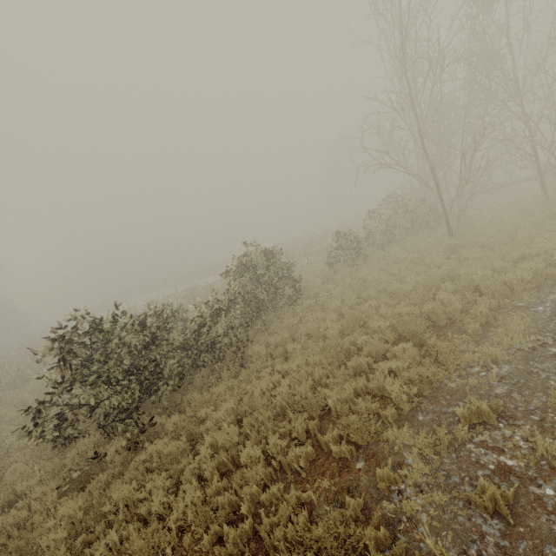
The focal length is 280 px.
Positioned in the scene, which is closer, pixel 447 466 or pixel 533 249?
pixel 447 466

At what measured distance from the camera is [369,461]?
15.1 ft

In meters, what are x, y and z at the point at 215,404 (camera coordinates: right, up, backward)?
(-1.67, -3.40, -7.49)

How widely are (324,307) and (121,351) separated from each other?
7635 millimetres

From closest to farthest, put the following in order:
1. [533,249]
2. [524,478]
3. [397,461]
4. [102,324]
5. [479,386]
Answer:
[524,478]
[397,461]
[479,386]
[102,324]
[533,249]

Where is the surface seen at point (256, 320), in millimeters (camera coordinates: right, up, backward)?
(-907, -1795, -11844)

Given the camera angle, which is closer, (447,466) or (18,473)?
(447,466)

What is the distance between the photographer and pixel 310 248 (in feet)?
75.6

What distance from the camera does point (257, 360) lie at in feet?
29.8

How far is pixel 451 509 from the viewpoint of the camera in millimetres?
3582

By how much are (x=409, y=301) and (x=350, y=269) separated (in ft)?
18.8

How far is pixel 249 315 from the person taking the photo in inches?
467

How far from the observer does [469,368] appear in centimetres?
577

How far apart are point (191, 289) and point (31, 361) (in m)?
11.2

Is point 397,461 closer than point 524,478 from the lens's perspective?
No

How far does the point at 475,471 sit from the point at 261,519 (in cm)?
325

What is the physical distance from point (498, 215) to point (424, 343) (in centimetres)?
1219

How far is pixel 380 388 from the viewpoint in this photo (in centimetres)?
593

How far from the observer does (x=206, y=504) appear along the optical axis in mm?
4566

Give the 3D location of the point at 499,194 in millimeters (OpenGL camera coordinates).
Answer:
(15944, 6045, -20047)

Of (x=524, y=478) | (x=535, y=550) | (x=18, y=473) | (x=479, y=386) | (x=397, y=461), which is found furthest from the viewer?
(x=18, y=473)
